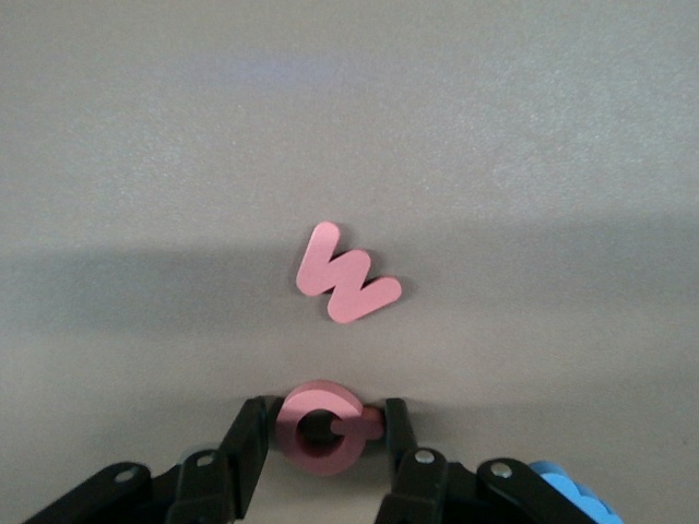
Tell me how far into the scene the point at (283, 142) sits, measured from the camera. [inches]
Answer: 5.7 in
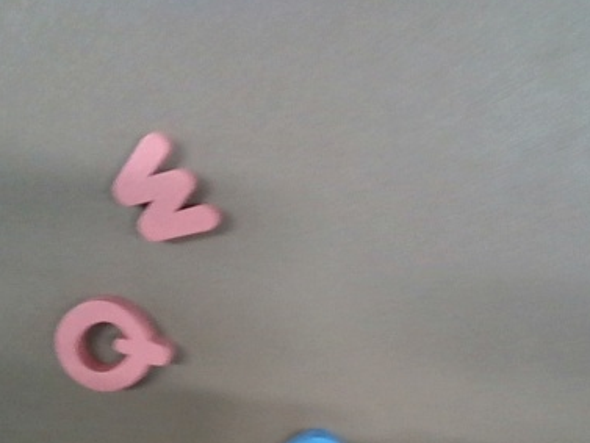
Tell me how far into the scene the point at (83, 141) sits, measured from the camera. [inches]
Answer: 8.1 in
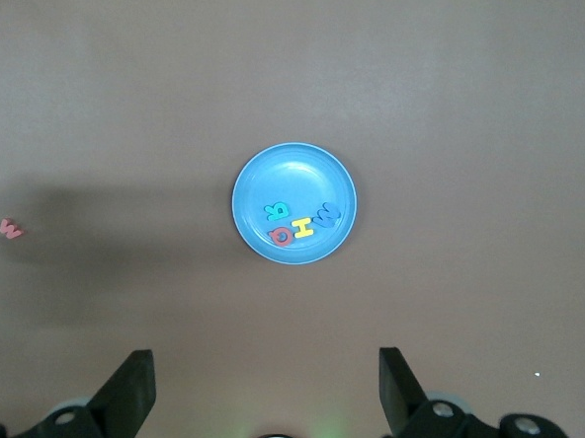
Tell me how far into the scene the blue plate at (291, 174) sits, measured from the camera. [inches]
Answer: 24.2 in
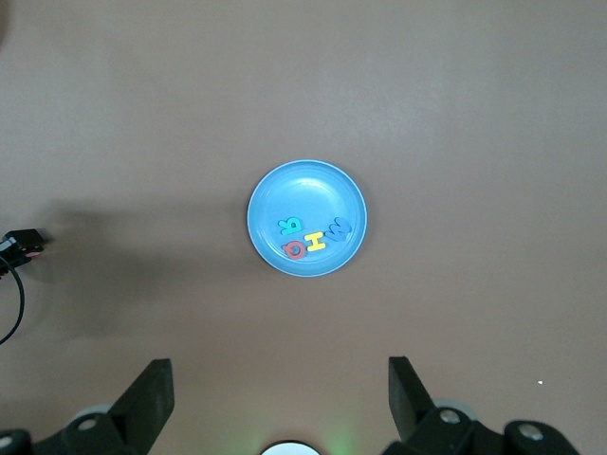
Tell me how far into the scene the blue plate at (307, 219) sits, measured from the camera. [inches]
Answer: 24.6 in
